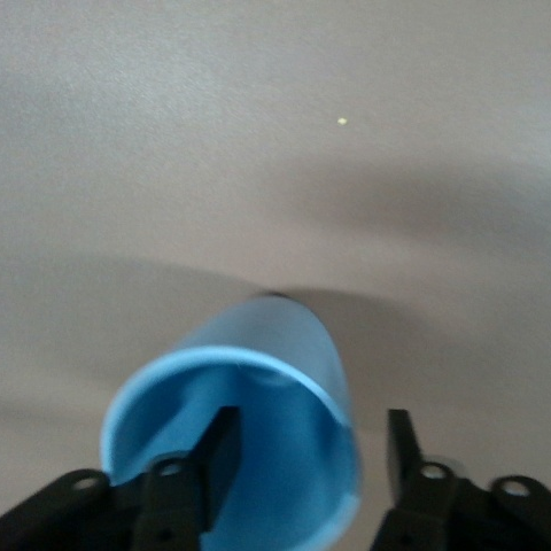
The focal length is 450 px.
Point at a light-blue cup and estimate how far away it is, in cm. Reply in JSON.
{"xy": [264, 358], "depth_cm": 13.9}
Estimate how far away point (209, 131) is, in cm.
20.2
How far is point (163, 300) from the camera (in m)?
0.23
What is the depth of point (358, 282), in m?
0.23
